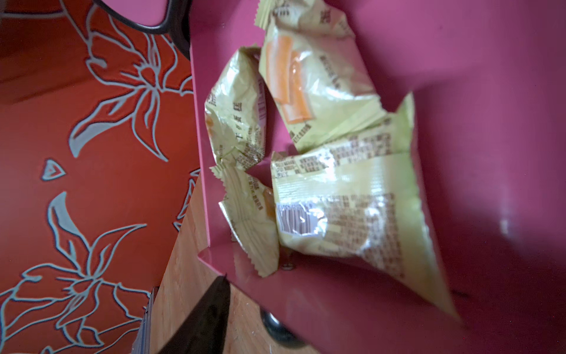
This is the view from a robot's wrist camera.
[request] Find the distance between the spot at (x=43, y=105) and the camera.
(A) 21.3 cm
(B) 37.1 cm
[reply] B
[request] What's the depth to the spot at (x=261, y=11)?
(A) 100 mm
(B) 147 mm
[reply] A
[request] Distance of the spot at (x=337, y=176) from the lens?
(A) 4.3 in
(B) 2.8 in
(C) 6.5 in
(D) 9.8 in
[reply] B
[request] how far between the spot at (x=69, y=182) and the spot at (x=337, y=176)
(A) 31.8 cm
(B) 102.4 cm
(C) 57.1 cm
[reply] C
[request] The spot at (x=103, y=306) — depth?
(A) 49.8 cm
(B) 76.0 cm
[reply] A
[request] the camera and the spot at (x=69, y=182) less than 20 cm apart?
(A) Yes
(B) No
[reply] B
